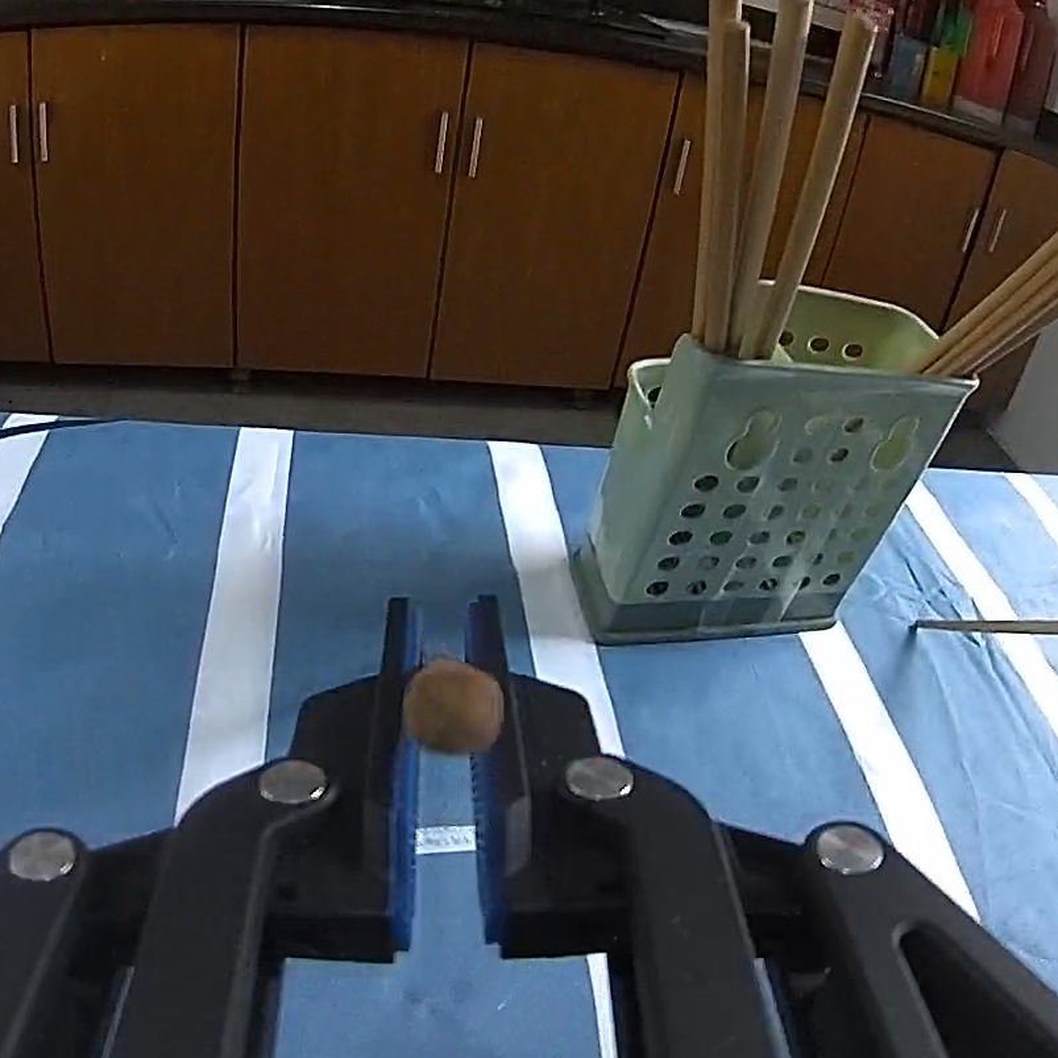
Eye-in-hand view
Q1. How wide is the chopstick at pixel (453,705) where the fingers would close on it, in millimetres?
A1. I'd estimate 11 millimetres.

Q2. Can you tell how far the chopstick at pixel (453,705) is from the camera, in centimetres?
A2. Maybe 8.7 centimetres.

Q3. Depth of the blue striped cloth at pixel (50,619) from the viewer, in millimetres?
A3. The blue striped cloth at pixel (50,619) sits about 304 millimetres away.

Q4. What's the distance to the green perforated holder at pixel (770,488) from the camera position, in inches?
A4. 11.6 inches from the camera.

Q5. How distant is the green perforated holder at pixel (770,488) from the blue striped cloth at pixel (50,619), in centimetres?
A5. Roughly 29.6 centimetres in a straight line.

